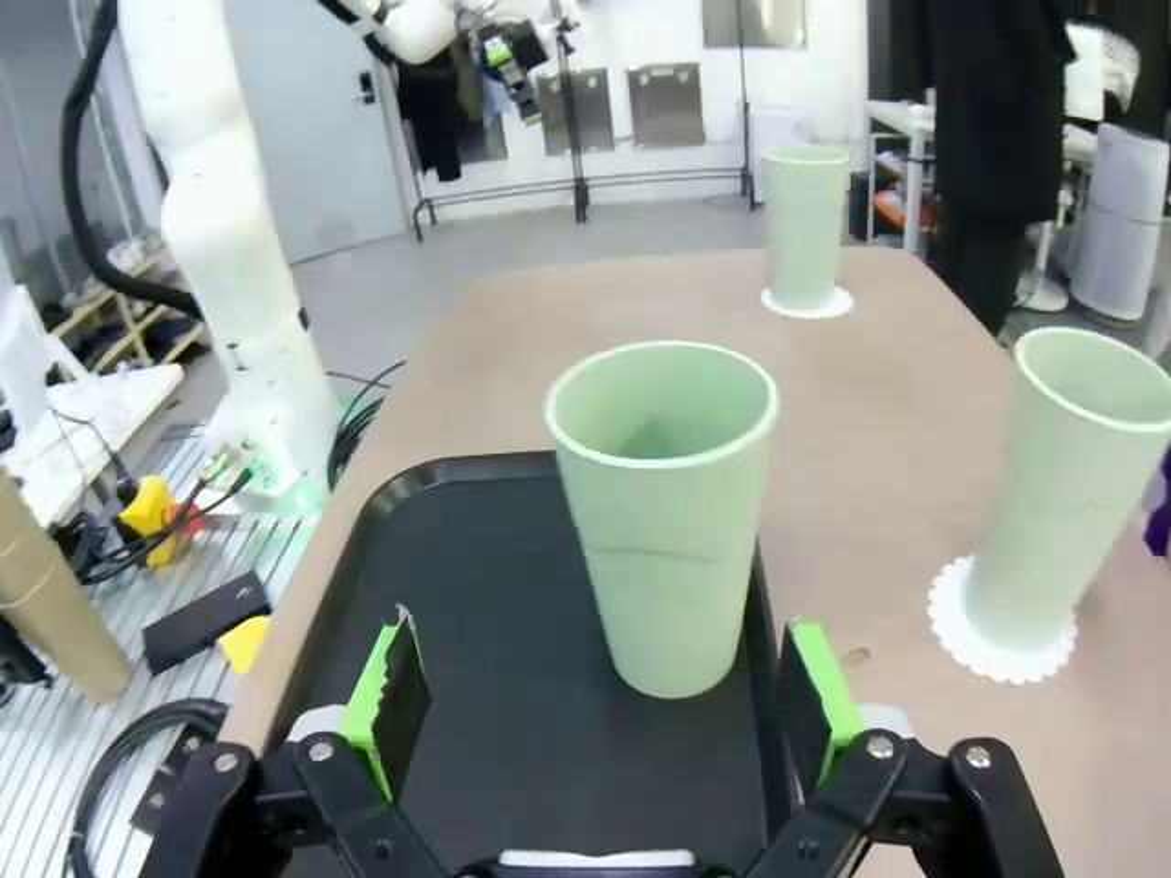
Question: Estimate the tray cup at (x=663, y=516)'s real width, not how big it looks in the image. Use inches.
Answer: 3.0 inches.

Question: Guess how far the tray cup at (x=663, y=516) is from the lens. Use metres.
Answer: 0.228 metres.

